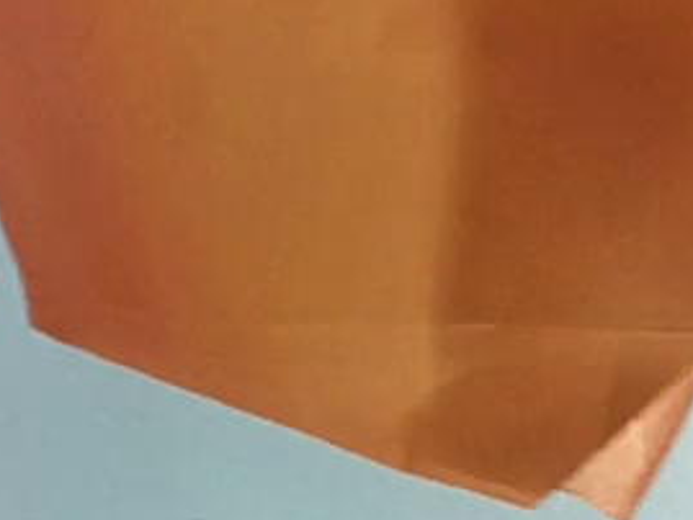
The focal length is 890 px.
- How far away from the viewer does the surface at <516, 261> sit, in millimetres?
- That's 120 millimetres.
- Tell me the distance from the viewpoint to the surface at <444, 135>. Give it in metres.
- Maybe 0.118 metres.
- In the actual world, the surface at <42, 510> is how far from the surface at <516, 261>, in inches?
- They're about 9.0 inches apart.
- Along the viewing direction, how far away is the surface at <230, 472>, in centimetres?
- About 22.5 centimetres.
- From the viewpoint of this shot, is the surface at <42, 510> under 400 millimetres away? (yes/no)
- Yes.
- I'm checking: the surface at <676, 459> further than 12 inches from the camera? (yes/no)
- No.
